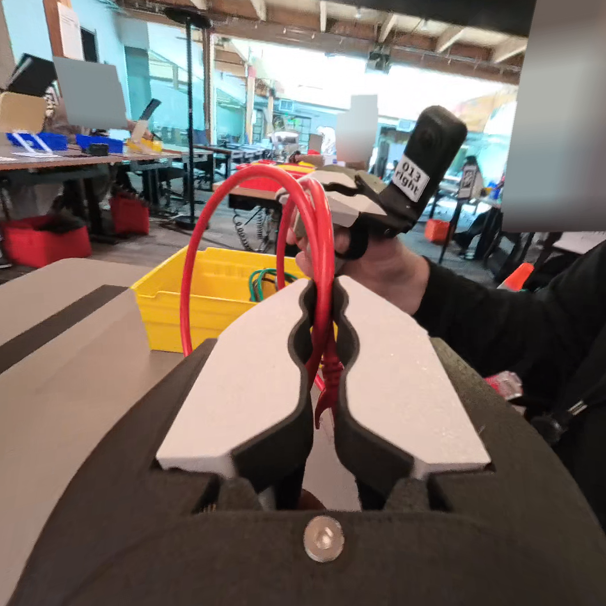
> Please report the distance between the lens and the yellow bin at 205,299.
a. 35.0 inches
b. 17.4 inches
b
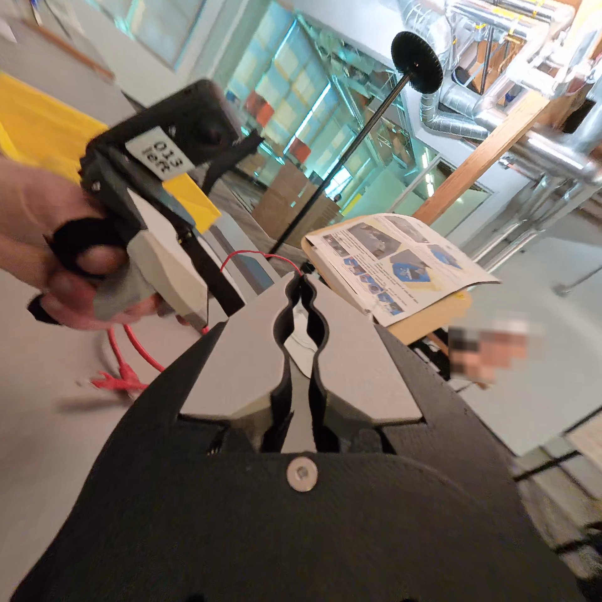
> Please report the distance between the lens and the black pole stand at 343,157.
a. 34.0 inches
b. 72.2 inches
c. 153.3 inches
b
